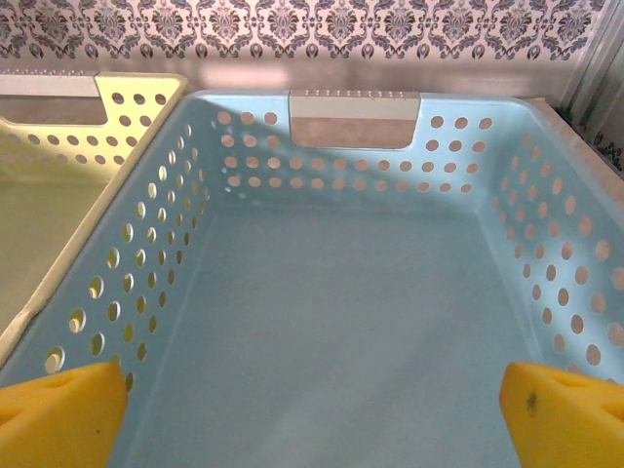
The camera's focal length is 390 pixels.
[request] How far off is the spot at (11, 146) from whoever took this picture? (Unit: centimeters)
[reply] 28
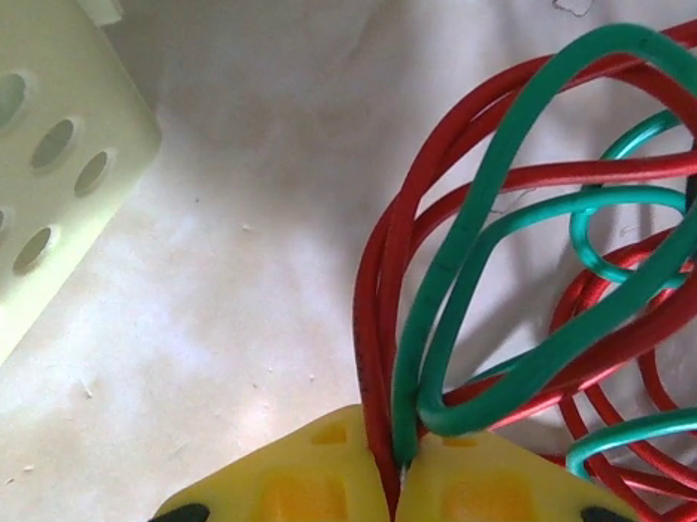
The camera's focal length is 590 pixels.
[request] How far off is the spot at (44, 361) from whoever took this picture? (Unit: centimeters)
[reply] 11
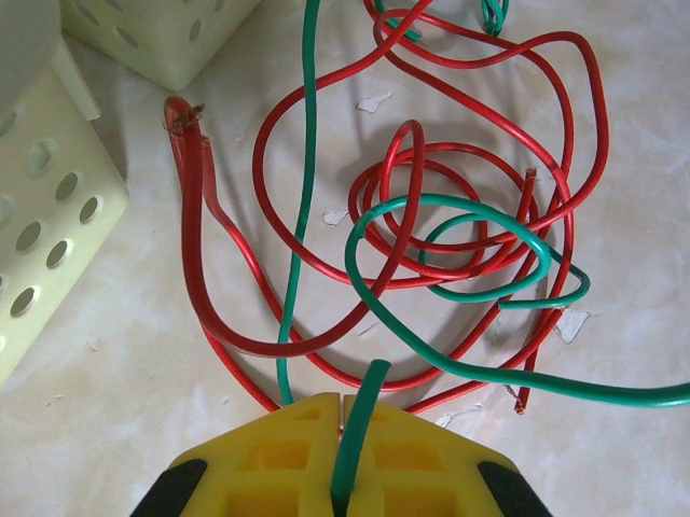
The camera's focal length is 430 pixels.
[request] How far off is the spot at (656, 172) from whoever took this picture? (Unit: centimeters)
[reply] 19
